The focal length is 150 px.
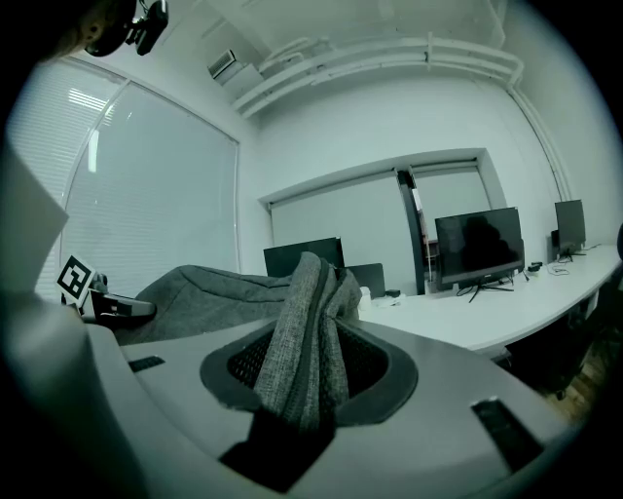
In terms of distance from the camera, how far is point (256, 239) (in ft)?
4.406

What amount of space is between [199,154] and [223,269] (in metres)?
0.930

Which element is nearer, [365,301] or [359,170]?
[365,301]

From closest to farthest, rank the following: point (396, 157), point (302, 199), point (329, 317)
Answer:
point (329, 317)
point (396, 157)
point (302, 199)

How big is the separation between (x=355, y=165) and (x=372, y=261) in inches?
30.41

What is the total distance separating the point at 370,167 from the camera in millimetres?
1041

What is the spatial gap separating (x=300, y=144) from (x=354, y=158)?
22.47 inches

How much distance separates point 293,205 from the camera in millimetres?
1418

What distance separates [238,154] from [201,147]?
1.272ft

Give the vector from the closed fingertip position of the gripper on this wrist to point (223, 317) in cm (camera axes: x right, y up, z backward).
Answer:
(-12.7, -5.2, -8.5)

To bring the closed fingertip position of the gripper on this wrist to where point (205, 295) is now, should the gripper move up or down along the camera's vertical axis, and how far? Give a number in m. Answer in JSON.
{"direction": "down", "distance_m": 0.031}

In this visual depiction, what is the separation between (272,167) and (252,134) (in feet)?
1.907

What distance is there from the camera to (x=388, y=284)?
1.065m

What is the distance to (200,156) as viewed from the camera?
87.3 cm

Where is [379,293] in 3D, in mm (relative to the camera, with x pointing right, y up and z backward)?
(454, -309, -920)

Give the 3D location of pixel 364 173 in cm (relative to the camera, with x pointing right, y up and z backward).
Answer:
(44.5, 62.6, -112.8)

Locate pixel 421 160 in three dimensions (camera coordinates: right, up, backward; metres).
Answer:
(0.880, 0.701, -0.910)

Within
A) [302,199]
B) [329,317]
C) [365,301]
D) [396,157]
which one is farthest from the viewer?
[302,199]

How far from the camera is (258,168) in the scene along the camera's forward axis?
56.62 inches

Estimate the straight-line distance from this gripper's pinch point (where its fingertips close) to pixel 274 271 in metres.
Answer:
1.026

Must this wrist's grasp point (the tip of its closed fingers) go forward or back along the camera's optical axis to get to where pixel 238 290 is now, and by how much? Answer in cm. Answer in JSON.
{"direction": "forward", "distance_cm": 11.0}

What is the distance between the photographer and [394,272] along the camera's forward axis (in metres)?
1.049

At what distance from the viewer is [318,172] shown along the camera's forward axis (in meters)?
1.156

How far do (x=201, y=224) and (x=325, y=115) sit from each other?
1478 mm

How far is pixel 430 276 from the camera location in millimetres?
975

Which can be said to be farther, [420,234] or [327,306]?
[420,234]

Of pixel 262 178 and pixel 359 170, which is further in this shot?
pixel 262 178
